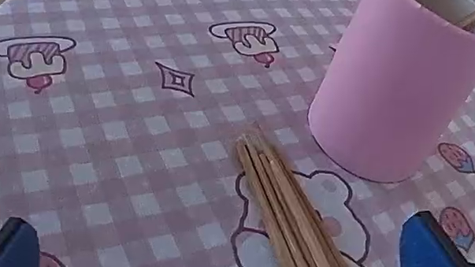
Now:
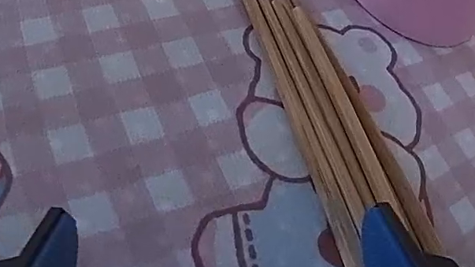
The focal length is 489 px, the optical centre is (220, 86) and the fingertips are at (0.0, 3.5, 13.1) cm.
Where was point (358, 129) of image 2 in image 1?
[321, 249]
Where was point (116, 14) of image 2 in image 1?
[140, 163]
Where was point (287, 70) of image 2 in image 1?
[270, 205]
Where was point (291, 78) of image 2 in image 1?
[272, 211]
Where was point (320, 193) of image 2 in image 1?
out of view
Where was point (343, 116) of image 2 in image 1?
[308, 240]
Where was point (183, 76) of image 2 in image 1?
[192, 212]
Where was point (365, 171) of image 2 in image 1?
out of view
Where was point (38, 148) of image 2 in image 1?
[90, 261]
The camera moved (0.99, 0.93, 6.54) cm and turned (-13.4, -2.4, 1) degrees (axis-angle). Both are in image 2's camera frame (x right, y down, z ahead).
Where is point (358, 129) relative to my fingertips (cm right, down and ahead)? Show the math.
Match in image 1: (321, 249)
Lens distortion: too large to triangulate
Estimated depth ≈ 16.0 cm
Right of the camera ≈ 4.7 cm
Down from the camera ≈ 1.5 cm
From the fingertips = (right, down, depth) - fingertips = (4.7, 1.5, 16.0) - (0.0, 3.5, 13.1) = (4.7, -2.0, 2.9) cm
Would the fingertips close on that exact spot? no
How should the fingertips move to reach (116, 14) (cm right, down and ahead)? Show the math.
Match in image 1: (140, 163)
Lens distortion: small
With the camera's turn undone = (140, 163) rotated by (13.4, 2.4, -1) degrees = (162, 49)
Shift in x = 162 - 116 = 46 px
Pixels from centre = 162 - 220 = -58 px
Depth = (focal length * move right - pixels from centre * move ahead) / shift = (489 * 0.99 - (-58) * 6.54) / 46 = (484.11 - (-379.32)) / 46 = 863.43 / 46 = 18.8 cm
Right of the camera = (x - centre x) * depth / focal length = (116 - 220) * 18.8 / 489 = -4.0 cm
Down from the camera = (y - centre y) * depth / focal length = (14 - 86) * 18.8 / 489 = -2.8 cm
From the fingertips = (right, down, depth) - fingertips = (-4.0, -2.8, 18.8) - (0.0, 3.5, 13.1) = (-4.0, -6.3, 5.7) cm
Would the fingertips close on that exact spot? no
